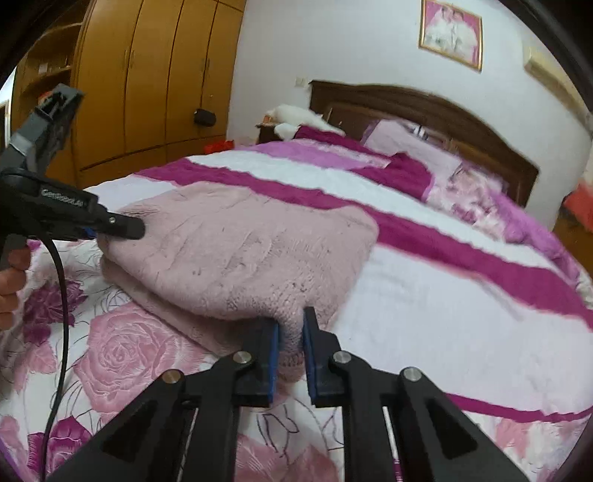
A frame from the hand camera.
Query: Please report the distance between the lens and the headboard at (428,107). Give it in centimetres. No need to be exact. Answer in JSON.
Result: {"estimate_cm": 133}
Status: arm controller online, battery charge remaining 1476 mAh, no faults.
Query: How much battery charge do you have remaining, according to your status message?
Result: 1476 mAh
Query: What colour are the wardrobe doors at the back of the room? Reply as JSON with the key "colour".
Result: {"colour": "light brown"}
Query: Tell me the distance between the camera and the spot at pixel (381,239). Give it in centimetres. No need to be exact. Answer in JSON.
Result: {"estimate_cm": 33}
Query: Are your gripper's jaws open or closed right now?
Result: Not fully closed; slightly open
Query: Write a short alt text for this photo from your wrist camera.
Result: A gripper reaches toward a folded pink knit item on a bed with floral and striped bedding.
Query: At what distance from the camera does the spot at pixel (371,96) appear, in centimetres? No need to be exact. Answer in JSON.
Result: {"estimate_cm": 148}
